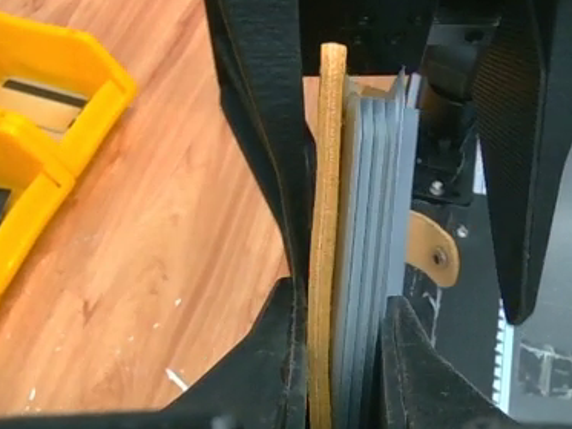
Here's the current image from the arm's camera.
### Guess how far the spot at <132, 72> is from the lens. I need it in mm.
706

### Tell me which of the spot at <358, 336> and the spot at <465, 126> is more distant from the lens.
spot at <465, 126>

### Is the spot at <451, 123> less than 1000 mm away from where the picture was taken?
Yes.

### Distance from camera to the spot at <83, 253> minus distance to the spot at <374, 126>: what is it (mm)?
460

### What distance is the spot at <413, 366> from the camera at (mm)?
96

